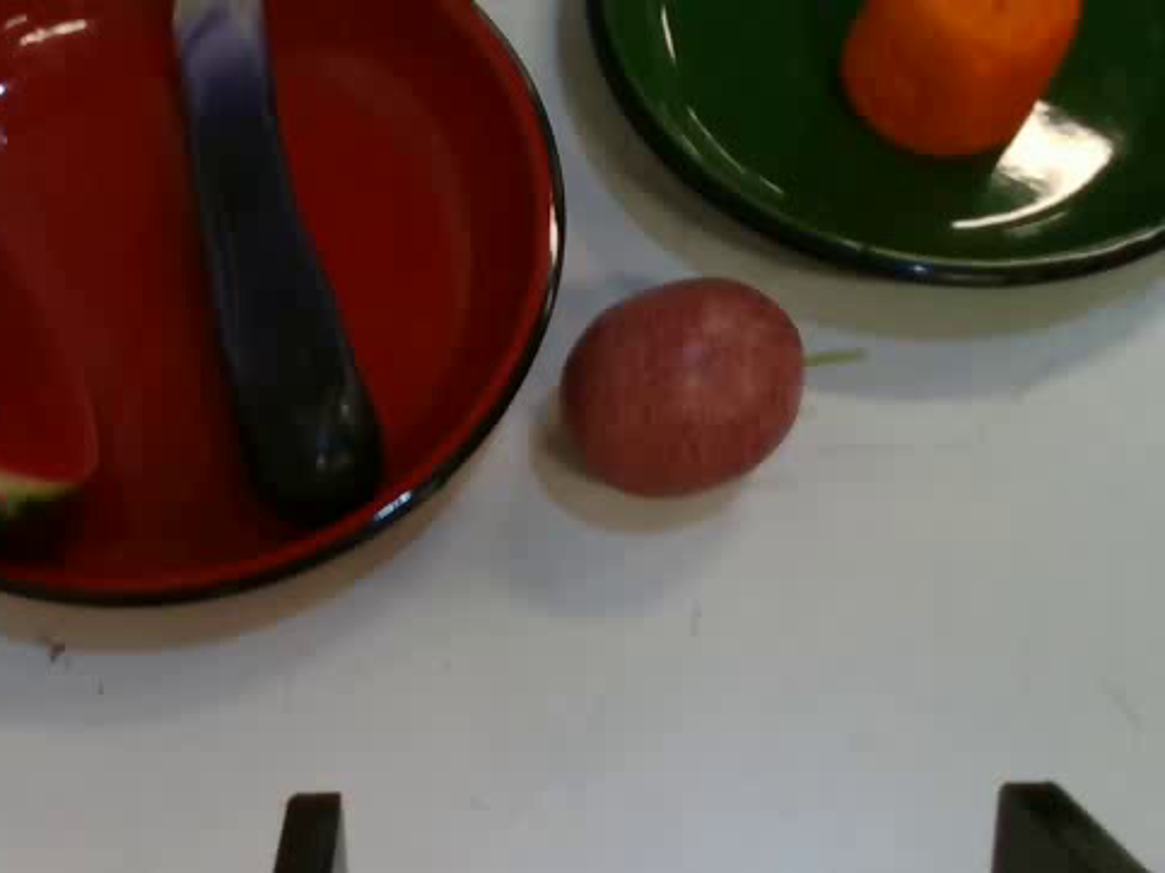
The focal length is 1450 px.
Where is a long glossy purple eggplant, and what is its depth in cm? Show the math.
Position in the image: (300, 391)
Endpoints: (210, 273), (312, 244)
Span in the image = √((312 − 210)² + (273 − 244)²) = 106 px
Actual span ≈ 3.1 cm
Distance = focal length × actual span ÷ span in the image = 1450 × 3.1 ÷ 106 = 42.4 cm
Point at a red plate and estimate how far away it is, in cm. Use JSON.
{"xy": [418, 126], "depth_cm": 47.7}
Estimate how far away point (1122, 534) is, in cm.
42.4
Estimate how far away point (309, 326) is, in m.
0.41
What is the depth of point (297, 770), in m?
0.41
